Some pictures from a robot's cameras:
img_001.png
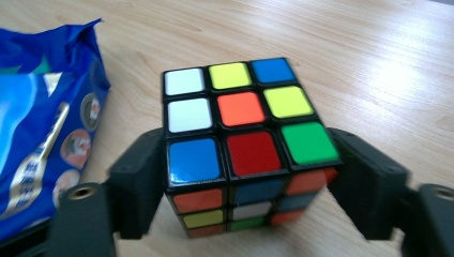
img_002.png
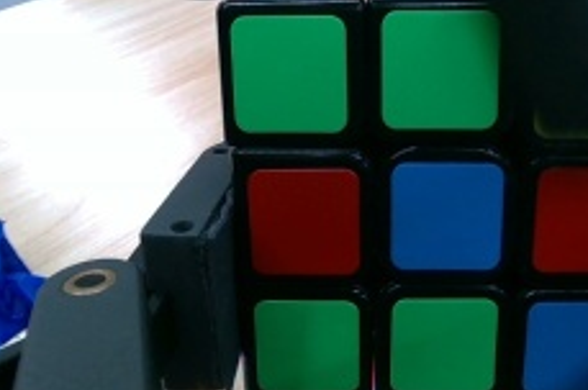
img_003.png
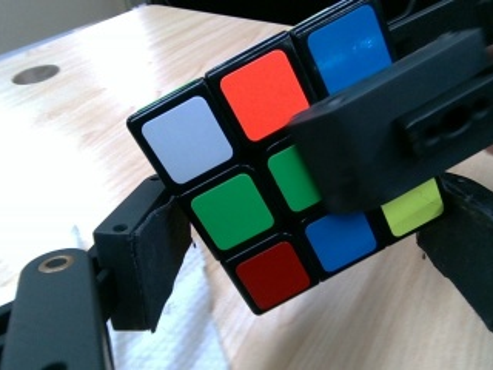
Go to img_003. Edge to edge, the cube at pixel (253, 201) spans 1.6 centimeters.
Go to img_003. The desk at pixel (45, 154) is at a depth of 26.4 centimeters.
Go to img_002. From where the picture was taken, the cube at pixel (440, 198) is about 7.5 centimeters away.
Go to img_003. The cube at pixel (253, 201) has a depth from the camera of 8.1 centimeters.
